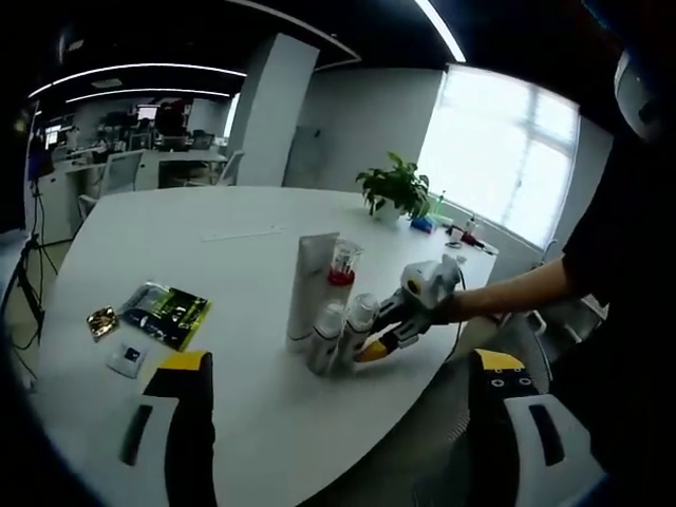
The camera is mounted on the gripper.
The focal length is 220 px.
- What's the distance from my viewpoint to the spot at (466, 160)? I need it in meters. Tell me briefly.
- It's 2.08 m away.
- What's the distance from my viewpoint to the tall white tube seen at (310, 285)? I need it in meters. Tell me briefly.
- It's 0.26 m away.
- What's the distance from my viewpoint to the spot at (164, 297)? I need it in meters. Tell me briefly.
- It's 0.30 m away.
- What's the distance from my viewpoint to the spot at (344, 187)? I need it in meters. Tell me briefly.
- It's 3.25 m away.
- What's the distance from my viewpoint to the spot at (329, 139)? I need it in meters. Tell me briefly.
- It's 3.32 m away.
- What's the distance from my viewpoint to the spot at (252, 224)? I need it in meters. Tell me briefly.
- It's 0.68 m away.
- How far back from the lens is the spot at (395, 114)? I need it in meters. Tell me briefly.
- Roughly 2.51 m.
